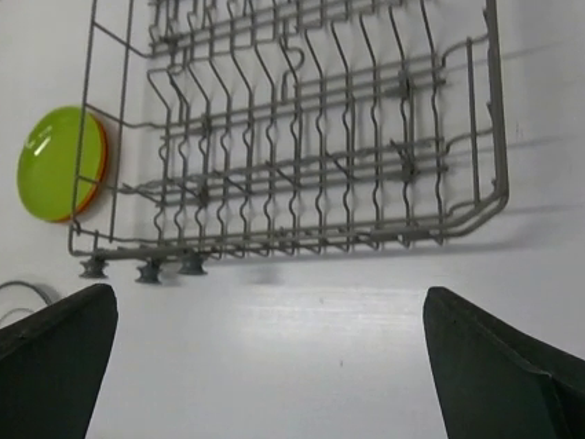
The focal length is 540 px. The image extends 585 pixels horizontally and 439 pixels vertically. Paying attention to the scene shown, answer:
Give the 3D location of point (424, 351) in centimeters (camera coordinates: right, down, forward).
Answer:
(11.4, 11.4, 46.5)

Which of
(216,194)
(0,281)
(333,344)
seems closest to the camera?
(333,344)

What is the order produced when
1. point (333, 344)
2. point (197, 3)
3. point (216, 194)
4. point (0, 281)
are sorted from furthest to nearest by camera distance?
point (0, 281) → point (197, 3) → point (216, 194) → point (333, 344)

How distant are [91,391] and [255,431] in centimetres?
42.3

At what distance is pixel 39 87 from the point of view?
776 millimetres

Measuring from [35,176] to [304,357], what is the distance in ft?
1.480

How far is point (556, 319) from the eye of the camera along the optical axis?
0.424 meters

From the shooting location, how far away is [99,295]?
13.7 cm

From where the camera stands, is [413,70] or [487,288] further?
[413,70]

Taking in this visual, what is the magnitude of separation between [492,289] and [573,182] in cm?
10.9

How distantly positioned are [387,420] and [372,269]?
0.134 meters

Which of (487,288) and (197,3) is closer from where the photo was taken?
(487,288)

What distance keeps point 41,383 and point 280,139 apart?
0.482 m

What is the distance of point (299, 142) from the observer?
558 mm

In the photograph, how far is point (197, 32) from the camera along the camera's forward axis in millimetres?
654

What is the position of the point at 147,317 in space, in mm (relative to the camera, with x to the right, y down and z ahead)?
(-163, 110, 607)

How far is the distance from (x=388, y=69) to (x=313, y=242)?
186 millimetres

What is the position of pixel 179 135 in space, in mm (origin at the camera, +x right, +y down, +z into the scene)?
(-133, -99, 636)

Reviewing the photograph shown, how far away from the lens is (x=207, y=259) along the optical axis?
585 mm

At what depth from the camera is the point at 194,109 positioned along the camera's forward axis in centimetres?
63.4

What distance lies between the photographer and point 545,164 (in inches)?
17.76

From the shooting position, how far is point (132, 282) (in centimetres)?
62.7
